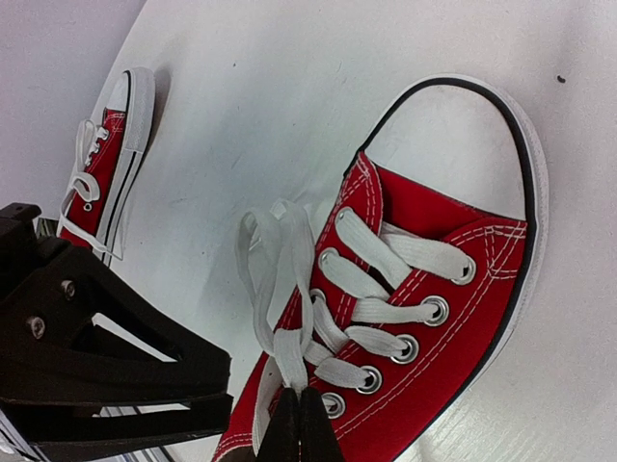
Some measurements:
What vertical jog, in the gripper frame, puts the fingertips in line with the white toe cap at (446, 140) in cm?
7 cm up
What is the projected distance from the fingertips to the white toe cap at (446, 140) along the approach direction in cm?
4 cm
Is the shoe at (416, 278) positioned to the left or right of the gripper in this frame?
right
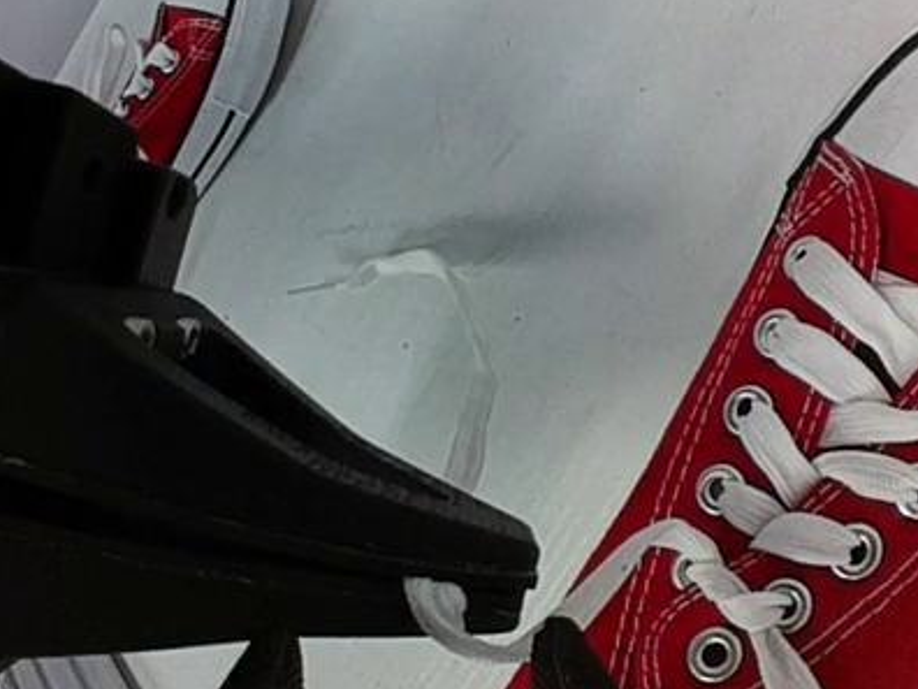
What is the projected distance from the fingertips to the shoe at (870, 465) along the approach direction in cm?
3 cm
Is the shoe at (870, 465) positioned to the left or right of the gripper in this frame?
right
